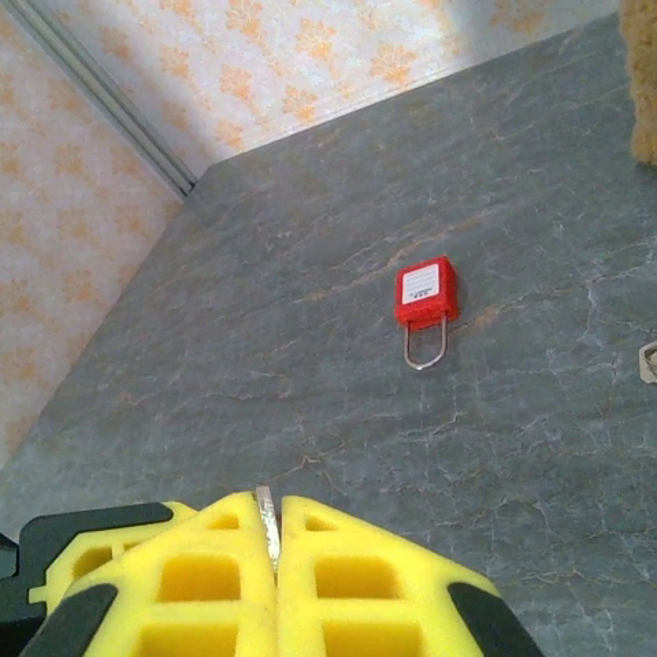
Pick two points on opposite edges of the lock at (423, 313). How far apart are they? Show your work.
True size ≈ 4.1 cm
Edges: (396, 316), (458, 311)
Size in the image = √((458 − 396)² + (316 − 311)²) = 62 px
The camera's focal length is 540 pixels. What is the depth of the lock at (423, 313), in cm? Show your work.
Depth = focal length × true size ÷ size in the image = 540 × 4.1 ÷ 62 = 35.7 cm
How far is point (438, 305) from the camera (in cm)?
35.4
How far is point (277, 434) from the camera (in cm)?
39.4
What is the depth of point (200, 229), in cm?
73.0
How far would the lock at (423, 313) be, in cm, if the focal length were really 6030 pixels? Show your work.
Depth = focal length × true size ÷ size in the image = 6030 × 4.1 ÷ 62 = 398.8 cm
